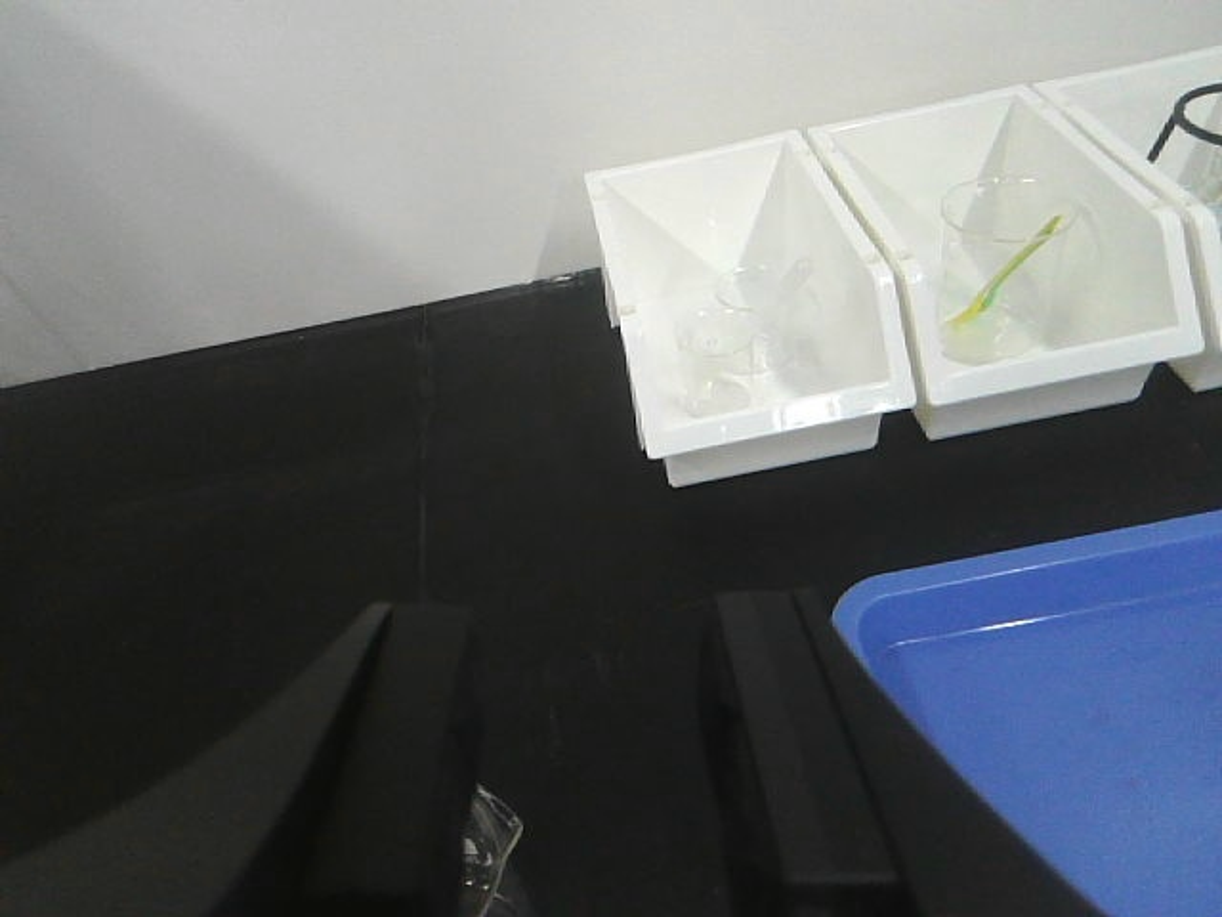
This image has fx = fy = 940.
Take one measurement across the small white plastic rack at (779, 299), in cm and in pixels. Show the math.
Real size ~ 15.2 cm
Opposite edges: (622, 333), (893, 276)
Size in pixels = sqrt((893 - 622)**2 + (333 - 276)**2) = 277 px
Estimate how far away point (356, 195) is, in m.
0.709
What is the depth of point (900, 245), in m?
0.536
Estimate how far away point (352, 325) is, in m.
0.771
